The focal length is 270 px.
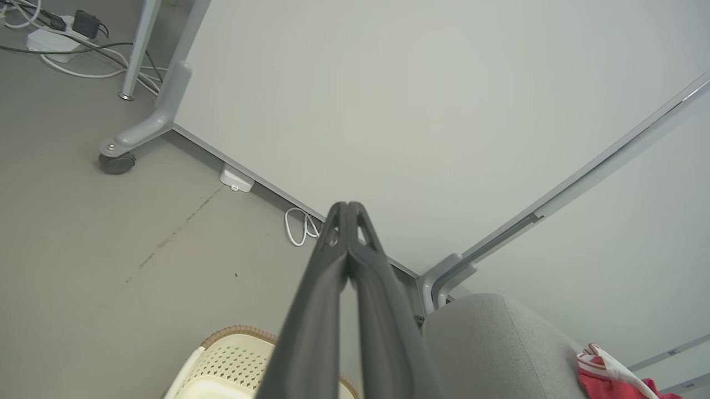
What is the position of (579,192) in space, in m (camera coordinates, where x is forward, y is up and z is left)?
(0.765, -0.003, -0.651)

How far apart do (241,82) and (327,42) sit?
23.4 centimetres

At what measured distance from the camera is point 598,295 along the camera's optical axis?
95.3cm

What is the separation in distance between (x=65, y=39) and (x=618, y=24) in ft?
4.728

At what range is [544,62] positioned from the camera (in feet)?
1.969

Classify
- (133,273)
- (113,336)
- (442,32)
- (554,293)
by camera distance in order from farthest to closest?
1. (554,293)
2. (442,32)
3. (133,273)
4. (113,336)

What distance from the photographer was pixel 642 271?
87.7cm

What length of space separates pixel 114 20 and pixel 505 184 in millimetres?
1561

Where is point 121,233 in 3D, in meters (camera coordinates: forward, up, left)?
(0.529, -0.085, 0.468)

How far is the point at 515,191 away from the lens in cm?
77.5

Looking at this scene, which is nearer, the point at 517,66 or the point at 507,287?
the point at 517,66

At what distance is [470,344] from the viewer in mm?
588

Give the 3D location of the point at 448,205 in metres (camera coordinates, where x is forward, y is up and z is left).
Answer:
(0.813, -0.043, -0.282)

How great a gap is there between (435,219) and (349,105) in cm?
43.6

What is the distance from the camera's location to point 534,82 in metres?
0.623

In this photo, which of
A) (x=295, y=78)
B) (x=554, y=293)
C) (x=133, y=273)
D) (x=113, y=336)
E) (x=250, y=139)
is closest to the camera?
(x=113, y=336)

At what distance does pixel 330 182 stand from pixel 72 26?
0.947 meters

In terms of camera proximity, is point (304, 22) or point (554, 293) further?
point (554, 293)

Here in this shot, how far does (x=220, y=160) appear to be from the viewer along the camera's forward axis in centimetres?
85.3

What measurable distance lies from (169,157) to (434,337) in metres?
0.848

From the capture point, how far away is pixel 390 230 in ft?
2.865

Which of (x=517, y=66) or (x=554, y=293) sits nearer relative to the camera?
(x=517, y=66)

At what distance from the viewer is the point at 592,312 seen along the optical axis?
0.999 meters
